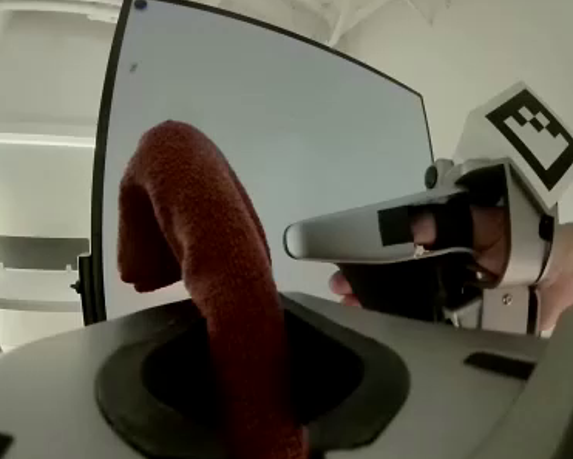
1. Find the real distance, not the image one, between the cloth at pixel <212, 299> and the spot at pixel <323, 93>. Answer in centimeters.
66.3 cm.
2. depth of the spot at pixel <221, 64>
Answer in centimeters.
41.7 cm.
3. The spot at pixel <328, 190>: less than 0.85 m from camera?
Yes.
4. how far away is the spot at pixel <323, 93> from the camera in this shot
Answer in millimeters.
588 mm.
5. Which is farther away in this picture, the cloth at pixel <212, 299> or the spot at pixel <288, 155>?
The spot at pixel <288, 155>.
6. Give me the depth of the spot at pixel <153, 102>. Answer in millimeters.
350 mm.
